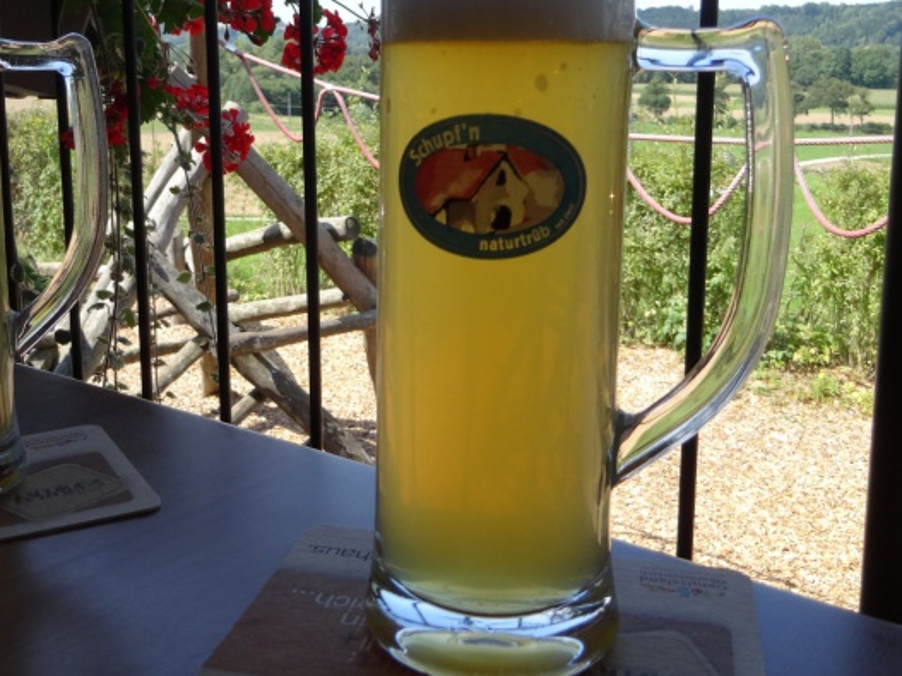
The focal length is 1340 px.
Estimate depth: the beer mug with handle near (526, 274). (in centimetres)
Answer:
Maybe 30.3 centimetres.
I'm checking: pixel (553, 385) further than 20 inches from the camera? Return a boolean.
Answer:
False
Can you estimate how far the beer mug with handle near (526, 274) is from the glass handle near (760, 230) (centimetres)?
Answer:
Around 6.0 centimetres.
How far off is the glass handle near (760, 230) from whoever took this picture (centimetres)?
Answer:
Around 31.8 centimetres.
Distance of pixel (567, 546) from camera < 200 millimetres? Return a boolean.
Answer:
False
